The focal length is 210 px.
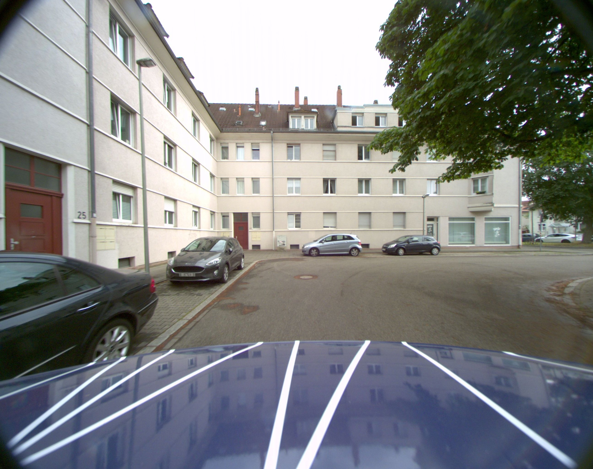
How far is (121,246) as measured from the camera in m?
7.63

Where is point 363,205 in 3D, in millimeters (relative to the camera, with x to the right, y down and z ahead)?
(5787, -2759, 18311)

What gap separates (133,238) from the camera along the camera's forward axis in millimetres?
8248

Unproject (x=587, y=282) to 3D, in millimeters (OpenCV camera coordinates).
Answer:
(9348, 1481, 6706)

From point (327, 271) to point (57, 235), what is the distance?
28.4 ft

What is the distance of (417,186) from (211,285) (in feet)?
62.4

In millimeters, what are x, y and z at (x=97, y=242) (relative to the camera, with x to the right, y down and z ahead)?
(-6445, 176, 6691)

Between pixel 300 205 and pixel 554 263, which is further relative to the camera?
pixel 300 205

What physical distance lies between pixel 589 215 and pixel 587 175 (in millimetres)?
4969

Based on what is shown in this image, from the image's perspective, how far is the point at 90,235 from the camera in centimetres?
630

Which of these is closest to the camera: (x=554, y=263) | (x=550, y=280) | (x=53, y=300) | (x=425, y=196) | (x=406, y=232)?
(x=53, y=300)

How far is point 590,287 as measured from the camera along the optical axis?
6.16 metres

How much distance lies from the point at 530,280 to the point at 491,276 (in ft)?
3.35

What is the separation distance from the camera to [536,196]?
23230mm

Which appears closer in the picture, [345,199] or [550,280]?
[550,280]

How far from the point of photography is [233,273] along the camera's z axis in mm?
8910

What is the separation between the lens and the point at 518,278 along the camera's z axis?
758 cm

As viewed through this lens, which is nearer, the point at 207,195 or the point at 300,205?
the point at 207,195

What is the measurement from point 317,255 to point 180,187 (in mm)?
9431

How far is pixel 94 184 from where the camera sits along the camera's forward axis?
259 inches

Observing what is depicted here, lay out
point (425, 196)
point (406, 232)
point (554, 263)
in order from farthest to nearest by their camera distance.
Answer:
1. point (406, 232)
2. point (425, 196)
3. point (554, 263)

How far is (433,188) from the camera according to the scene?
18733 mm

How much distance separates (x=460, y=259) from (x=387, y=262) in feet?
16.7
